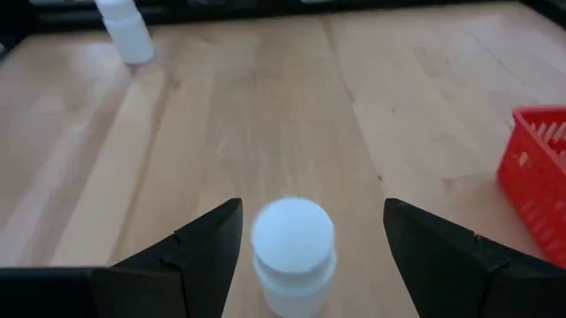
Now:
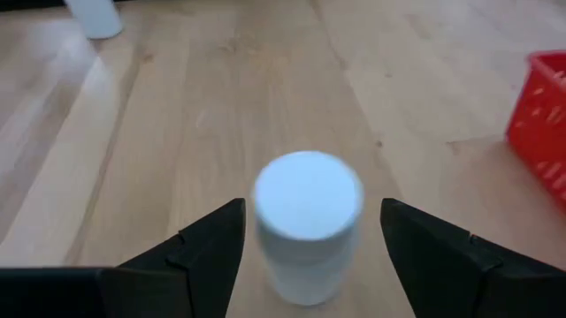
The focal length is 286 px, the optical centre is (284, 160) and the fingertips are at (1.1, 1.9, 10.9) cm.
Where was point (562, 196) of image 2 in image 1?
[541, 239]
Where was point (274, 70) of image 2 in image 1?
[289, 100]
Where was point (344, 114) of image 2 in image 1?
[349, 147]
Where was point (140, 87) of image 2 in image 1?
[169, 113]
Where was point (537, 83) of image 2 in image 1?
[520, 136]
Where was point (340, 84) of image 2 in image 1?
[347, 116]
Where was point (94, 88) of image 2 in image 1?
[130, 113]
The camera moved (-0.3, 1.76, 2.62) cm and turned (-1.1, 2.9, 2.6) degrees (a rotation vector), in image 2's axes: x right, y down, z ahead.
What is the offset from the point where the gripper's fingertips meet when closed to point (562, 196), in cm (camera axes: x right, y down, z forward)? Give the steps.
In image 1: (541, 239)
Lens distortion: small
With the camera's turn undone = (541, 239) rotated by (1.1, -2.9, -2.6) degrees = (518, 219)
Parallax in x = 518 - 562 = -44 px
Pixels from centre = 518 - 284 = 234 px
Depth = (focal length * move right - pixels from centre * move ahead) / parallax = (286 * (-0.3) - 234 * 2.62) / (-44) = (-85.8 - 613.08) / (-44) = -698.88 / (-44) = 15.9 cm
Right of the camera ~ 15.7 cm
Down from the camera ~ 2.0 cm
Offset = (right, down, depth) - fingertips = (15.7, 2.0, 15.9) - (1.1, 1.9, 10.9) = (14.6, 0.1, 5.0) cm
Between the fingers? no
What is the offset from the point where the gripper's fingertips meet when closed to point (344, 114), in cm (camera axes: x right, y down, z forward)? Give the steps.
In image 1: (349, 147)
Lens distortion: small
With the camera's turn undone = (349, 147) rotated by (1.1, -2.9, -2.6) degrees = (333, 139)
Parallax in y = 139 - 114 = 25 px
Pixels from centre = 139 - 160 = -21 px
Depth = (focal length * move down - pixels from centre * move ahead) / parallax = (286 * 1.76 - (-21) * 2.62) / 25 = (503.36 - (-55.02)) / 25 = 558.38 / 25 = 22.3 cm
Right of the camera = (x - centre x) * depth / focal length = (344 - 284) * 22.3 / 286 = 4.7 cm
Down from the camera = (y - centre y) * depth / focal length = (114 - 160) * 22.3 / 286 = -3.6 cm
Offset = (right, down, depth) - fingertips = (4.7, -3.6, 22.3) - (1.1, 1.9, 10.9) = (3.6, -5.5, 11.4) cm
Between the fingers? no
